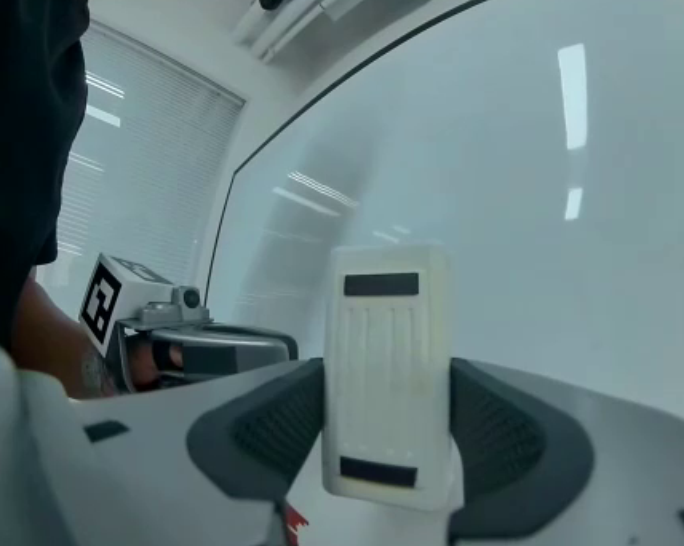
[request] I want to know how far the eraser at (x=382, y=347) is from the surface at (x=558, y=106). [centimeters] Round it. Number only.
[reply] 25
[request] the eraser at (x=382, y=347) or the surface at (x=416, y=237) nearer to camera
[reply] eraser at (x=382, y=347)
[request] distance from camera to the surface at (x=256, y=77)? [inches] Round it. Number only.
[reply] 48
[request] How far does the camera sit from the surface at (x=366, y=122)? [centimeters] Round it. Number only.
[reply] 33
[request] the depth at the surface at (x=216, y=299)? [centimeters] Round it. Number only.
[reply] 71
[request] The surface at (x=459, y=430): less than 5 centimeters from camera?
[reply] No.
